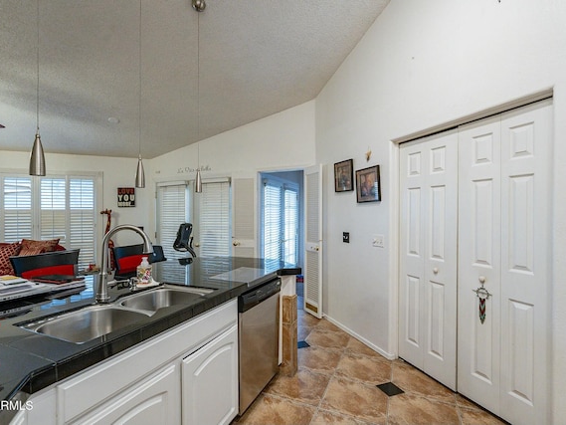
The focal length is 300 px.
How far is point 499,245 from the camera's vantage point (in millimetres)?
1934

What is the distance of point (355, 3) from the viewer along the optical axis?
2632 mm

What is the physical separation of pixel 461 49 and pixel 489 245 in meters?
1.37

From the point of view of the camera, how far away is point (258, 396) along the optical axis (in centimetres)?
211

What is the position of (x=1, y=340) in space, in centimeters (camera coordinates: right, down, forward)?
(-93, 42, 96)

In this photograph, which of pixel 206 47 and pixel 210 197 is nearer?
pixel 206 47

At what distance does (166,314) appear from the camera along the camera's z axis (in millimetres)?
1265

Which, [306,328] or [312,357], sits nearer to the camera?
[312,357]

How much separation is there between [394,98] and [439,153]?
0.69m

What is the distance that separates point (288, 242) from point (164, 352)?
4.83m

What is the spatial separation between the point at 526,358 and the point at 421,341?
2.59 ft

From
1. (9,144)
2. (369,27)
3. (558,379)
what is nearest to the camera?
(558,379)

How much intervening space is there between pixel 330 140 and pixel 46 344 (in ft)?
11.0

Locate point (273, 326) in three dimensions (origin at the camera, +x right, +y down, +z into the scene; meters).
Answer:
(-0.08, 0.86, 2.23)

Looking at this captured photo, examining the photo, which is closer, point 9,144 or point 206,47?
point 206,47

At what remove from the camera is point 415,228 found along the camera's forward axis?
256cm

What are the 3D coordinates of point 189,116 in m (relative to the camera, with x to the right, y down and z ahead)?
(-1.36, -1.39, 4.30)

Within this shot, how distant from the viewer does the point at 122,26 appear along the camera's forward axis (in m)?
2.43

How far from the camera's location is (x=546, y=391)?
1.67 m

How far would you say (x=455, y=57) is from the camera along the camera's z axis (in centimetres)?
213

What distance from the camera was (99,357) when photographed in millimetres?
950

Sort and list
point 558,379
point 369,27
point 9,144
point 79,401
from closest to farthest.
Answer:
point 79,401
point 558,379
point 369,27
point 9,144

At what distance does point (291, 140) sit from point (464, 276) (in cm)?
287
